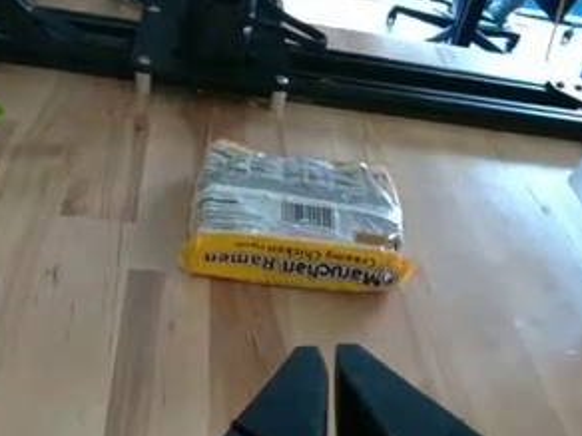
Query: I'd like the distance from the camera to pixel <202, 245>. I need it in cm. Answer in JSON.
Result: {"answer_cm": 34.4}
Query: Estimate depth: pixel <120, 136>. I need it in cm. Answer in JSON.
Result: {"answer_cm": 45.0}
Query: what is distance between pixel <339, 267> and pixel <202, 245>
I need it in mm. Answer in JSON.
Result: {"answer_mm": 75}
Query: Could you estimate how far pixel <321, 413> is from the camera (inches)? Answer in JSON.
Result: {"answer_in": 3.1}
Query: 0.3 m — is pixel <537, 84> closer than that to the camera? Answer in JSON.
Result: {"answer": false}
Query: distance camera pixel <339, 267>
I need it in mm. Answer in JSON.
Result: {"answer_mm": 352}
